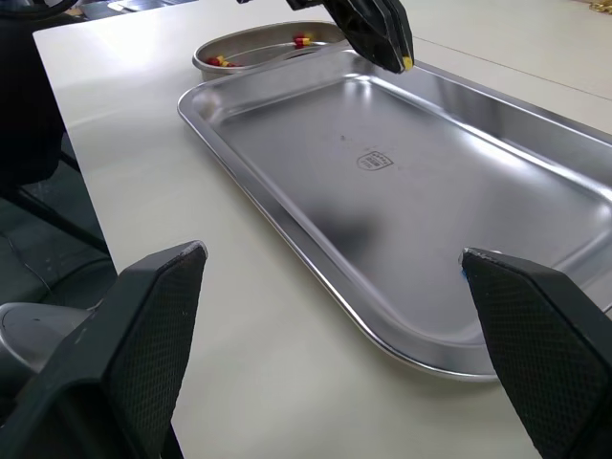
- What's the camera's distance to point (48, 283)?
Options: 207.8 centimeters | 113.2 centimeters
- 113.2 centimeters
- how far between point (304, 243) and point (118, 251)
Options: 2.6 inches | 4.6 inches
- 4.6 inches
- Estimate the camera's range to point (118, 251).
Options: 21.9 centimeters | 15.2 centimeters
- 21.9 centimeters
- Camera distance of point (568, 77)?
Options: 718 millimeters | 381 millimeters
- 381 millimeters
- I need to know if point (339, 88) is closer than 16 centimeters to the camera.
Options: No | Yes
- No
